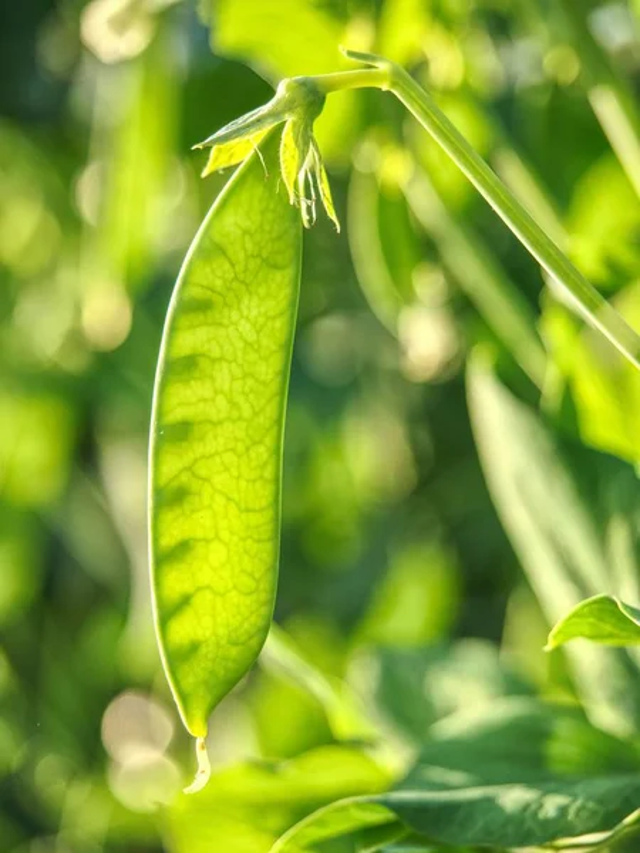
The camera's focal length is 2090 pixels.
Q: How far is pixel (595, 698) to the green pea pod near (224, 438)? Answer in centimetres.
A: 9.6cm
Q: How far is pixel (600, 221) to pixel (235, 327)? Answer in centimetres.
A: 12.0cm
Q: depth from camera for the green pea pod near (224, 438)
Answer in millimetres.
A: 251mm
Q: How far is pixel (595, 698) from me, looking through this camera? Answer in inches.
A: 12.6in
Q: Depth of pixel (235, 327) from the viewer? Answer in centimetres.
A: 25.0cm
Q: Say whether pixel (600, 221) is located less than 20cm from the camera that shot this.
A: no
